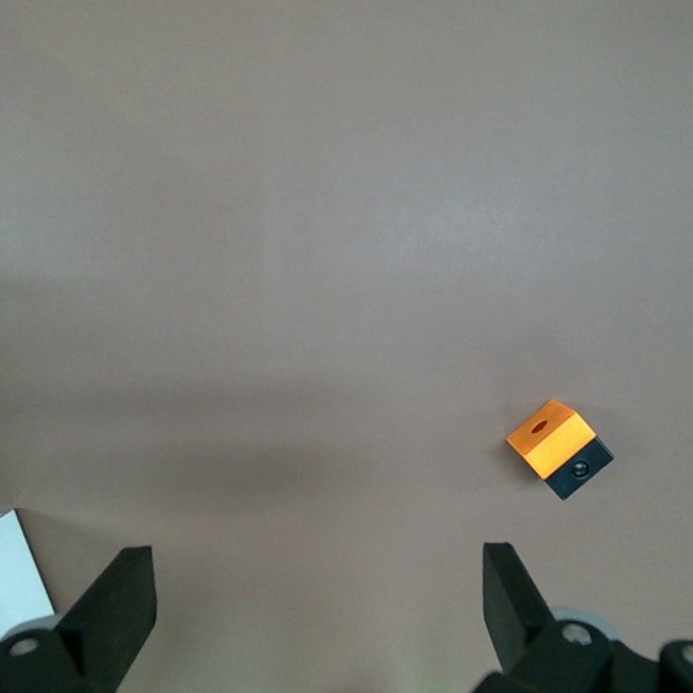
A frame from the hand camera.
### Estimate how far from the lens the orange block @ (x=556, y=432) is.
I'd say 575mm.

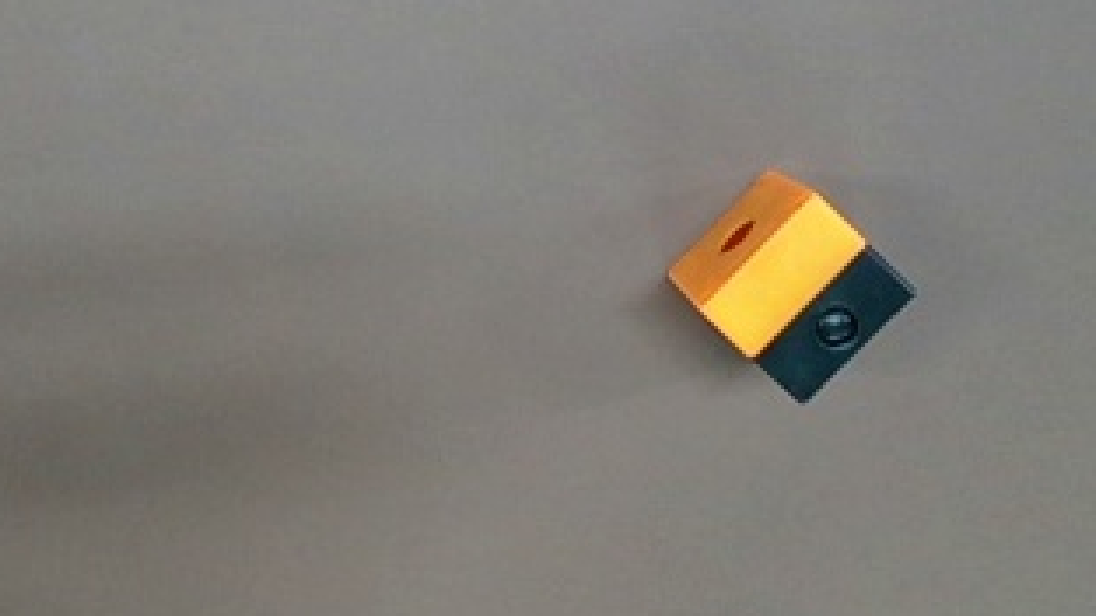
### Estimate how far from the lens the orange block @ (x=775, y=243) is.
I'd say 585mm.

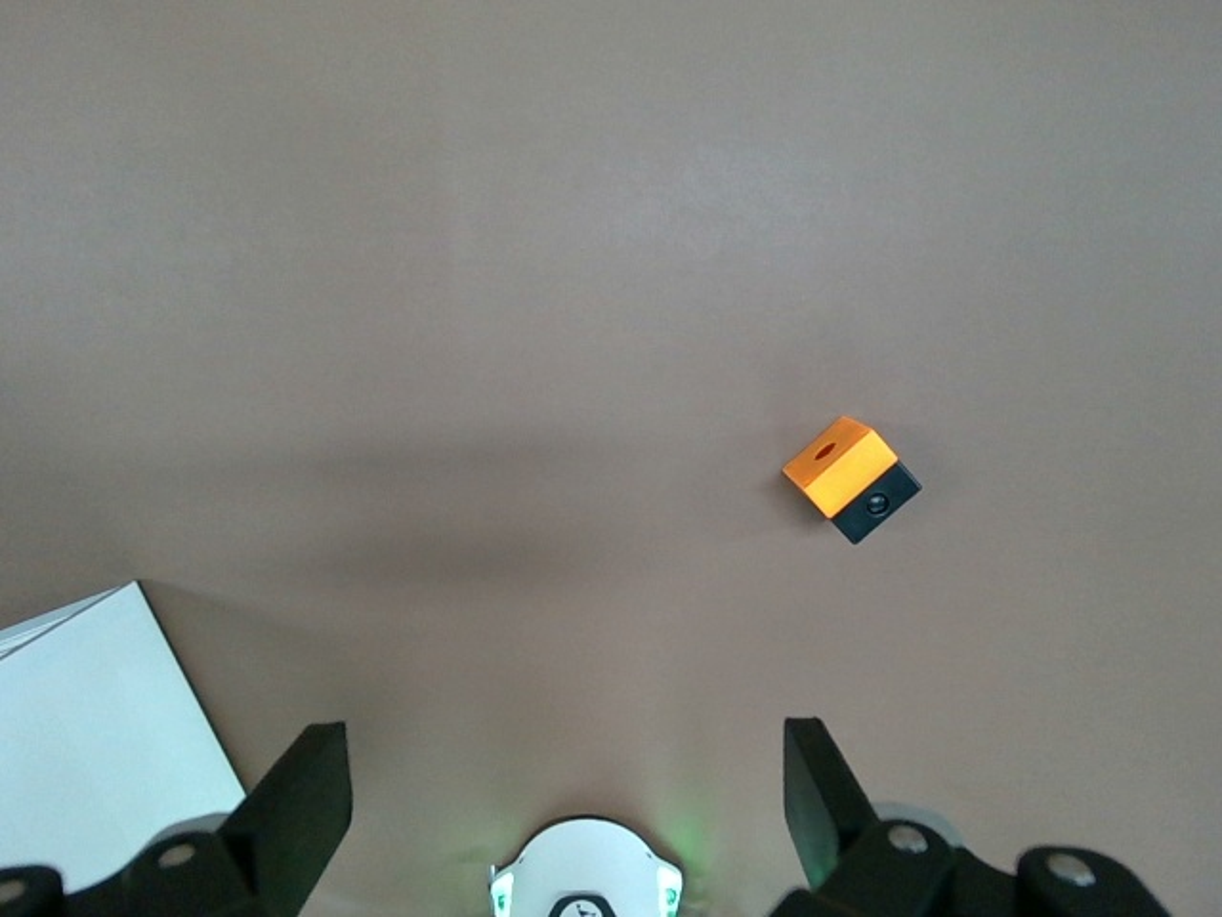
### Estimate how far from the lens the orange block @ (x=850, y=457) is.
I'd say 576mm.

